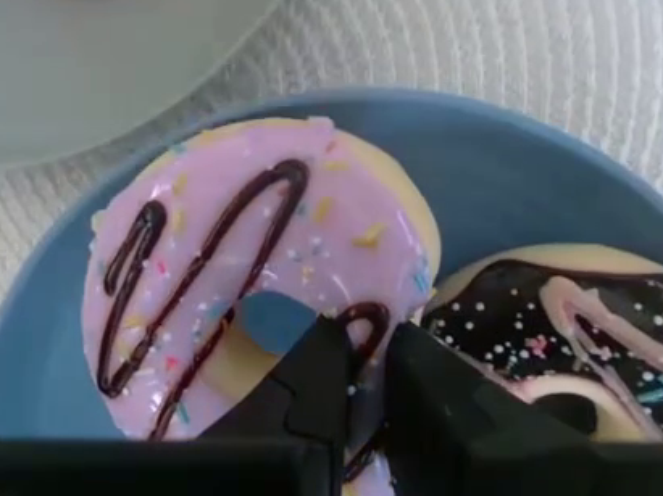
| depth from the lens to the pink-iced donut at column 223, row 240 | 9.5 cm |
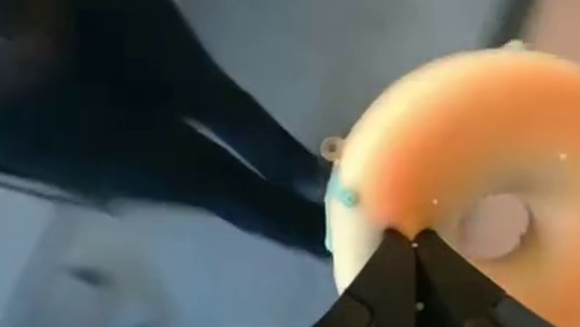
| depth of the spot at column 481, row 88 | 10.6 cm |
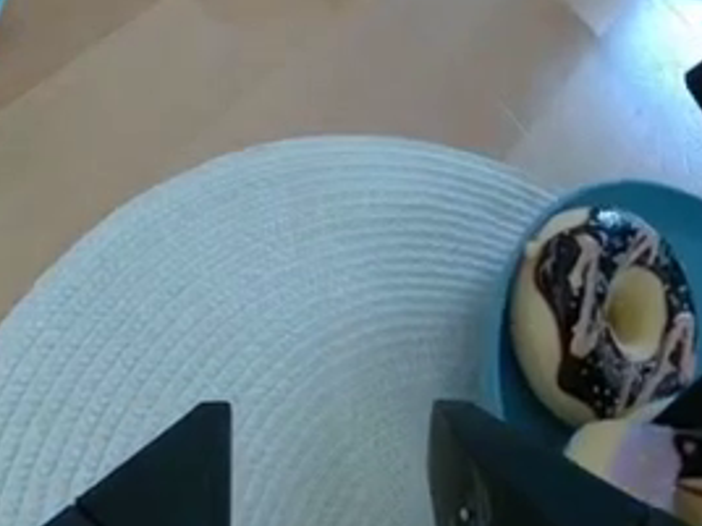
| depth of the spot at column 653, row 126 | 43.9 cm |
